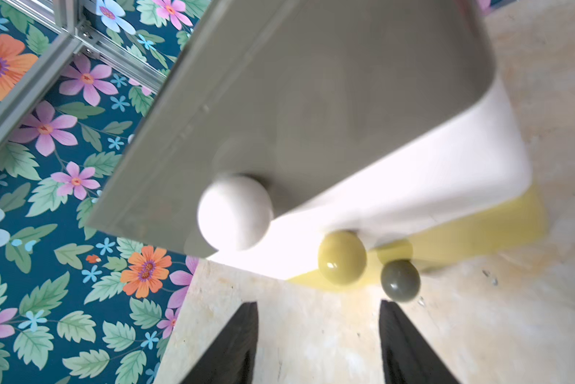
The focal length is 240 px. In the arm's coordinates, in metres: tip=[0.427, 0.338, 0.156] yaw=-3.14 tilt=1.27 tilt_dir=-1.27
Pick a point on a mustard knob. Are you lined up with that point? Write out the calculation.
Mustard knob: pixel (341, 258)
Spot straight below the gripper: (450, 350)
Error right in the picture ≈ -0.005 m
Error up in the picture ≈ 0.030 m
Picture right, in the arm's axes = (cos(yaw), sin(yaw)) = (cos(-3.14), sin(-3.14)) = (-1.000, -0.002)
Picture up, in the arm's axes = (-sin(yaw), cos(yaw)) = (0.002, -1.000)
Move = error right · picture right + error up · picture up = -0.005 · (-1.000, -0.002) + 0.030 · (0.002, -1.000) = (0.005, -0.030) m
Target = tip + move = (0.427, 0.338) + (0.005, -0.030) = (0.432, 0.308) m
Length of the move = √(0.005² + (-0.030)²) = 0.030 m
Lined up (within 0.02 m)? 0.030 ≥ 0.02, so no
